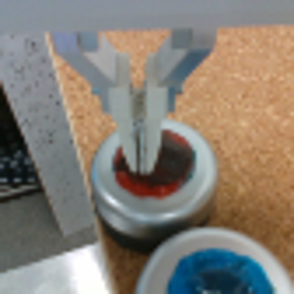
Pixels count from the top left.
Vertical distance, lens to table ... 19.1 centimeters
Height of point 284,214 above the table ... 0.0 centimeters
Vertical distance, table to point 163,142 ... 4.1 centimeters
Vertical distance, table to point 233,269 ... 4.5 centimeters
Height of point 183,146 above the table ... 4.1 centimeters
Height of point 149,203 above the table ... 3.8 centimeters
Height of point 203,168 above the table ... 3.8 centimeters
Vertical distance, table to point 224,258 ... 4.4 centimeters
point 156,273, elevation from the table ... 4.0 centimeters
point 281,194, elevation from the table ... 0.0 centimeters
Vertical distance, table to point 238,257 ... 4.4 centimeters
